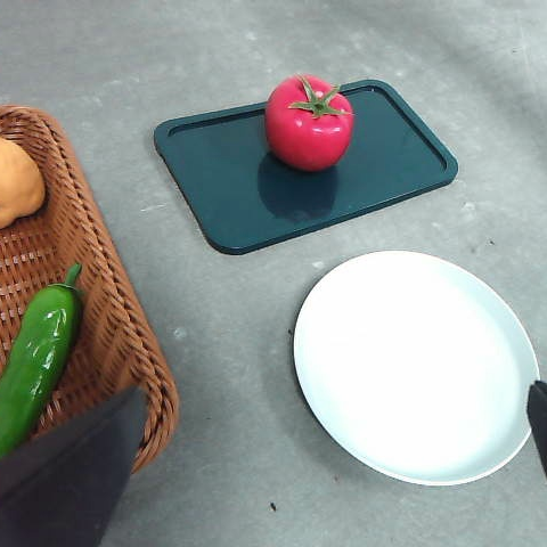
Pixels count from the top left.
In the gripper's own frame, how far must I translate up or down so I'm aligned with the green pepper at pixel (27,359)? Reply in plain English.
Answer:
Move 83 mm down.
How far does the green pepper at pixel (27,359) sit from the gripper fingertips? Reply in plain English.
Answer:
The gap is 260 mm.
